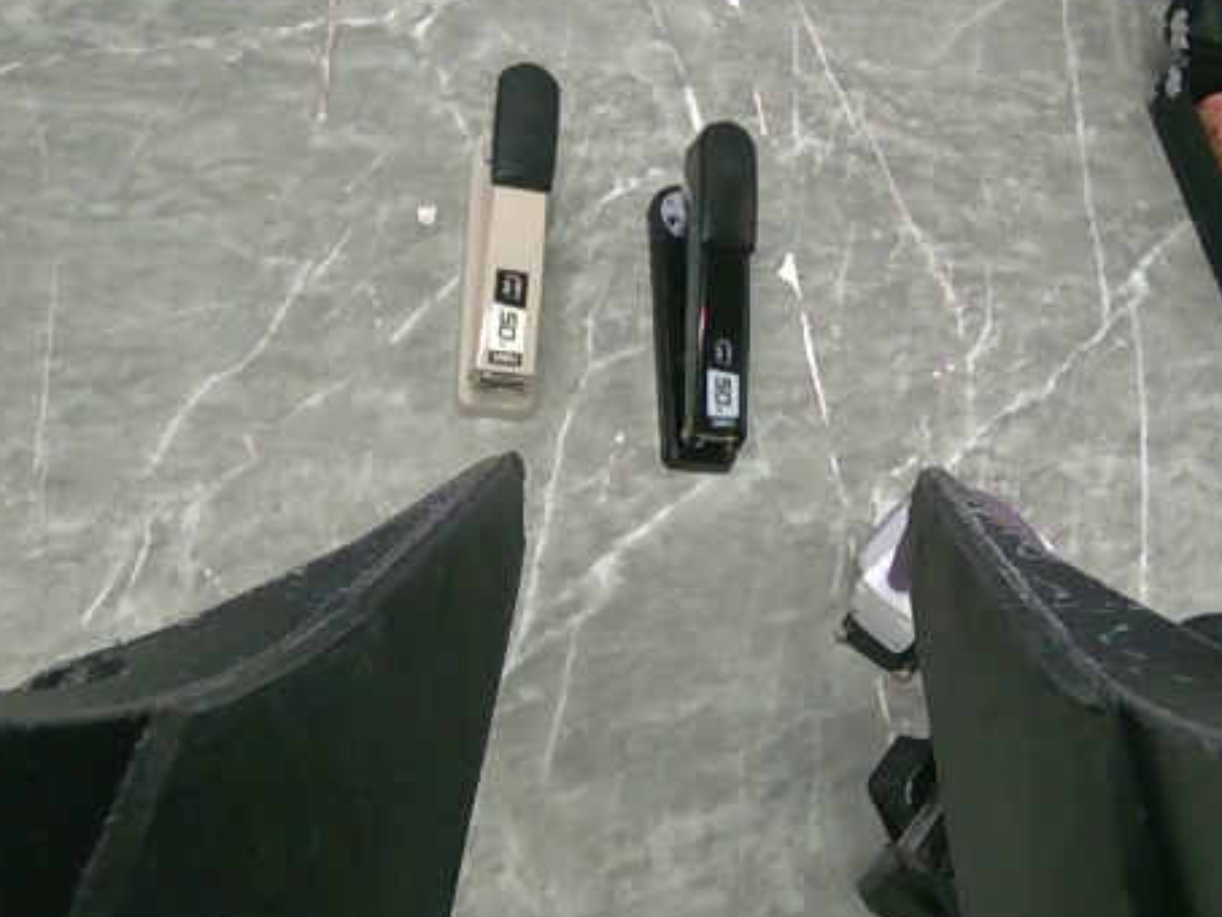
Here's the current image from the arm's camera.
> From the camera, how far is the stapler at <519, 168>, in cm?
43.8 cm
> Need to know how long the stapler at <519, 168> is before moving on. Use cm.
15.2 cm
